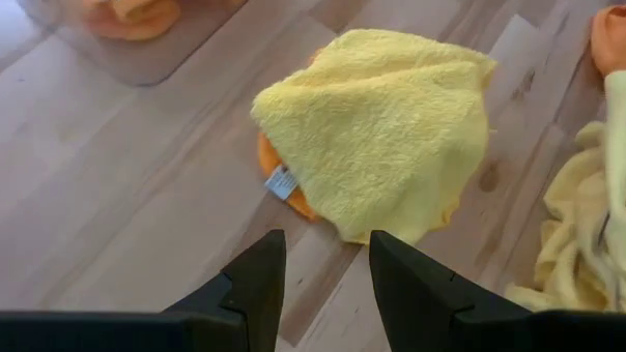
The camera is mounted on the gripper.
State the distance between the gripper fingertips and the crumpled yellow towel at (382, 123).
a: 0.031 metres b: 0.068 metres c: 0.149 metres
c
